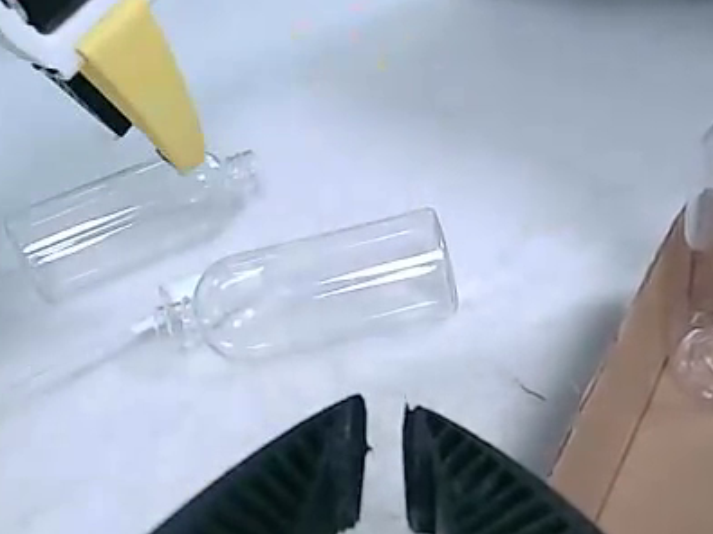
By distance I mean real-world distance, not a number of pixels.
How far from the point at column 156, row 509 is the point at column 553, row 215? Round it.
From the point at column 553, row 215 to the point at column 156, row 509 it is 0.20 m.

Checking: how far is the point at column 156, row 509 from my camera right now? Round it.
The depth of the point at column 156, row 509 is 0.27 m.

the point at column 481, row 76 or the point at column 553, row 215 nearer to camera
Between the point at column 481, row 76 and the point at column 553, row 215, the lens is nearest to the point at column 553, row 215.

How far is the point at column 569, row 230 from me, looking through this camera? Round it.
The z-distance from the camera to the point at column 569, row 230 is 0.34 m.

